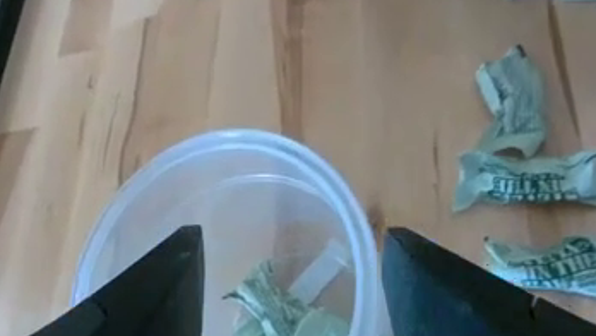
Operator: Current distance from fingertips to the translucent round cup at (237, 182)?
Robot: roughly 3.6 in
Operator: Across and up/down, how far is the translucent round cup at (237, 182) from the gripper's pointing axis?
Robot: left: 0.5 in, then down: 0.9 in
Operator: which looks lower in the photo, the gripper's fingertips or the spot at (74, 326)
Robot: the spot at (74, 326)
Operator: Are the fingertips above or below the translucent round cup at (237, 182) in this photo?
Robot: below
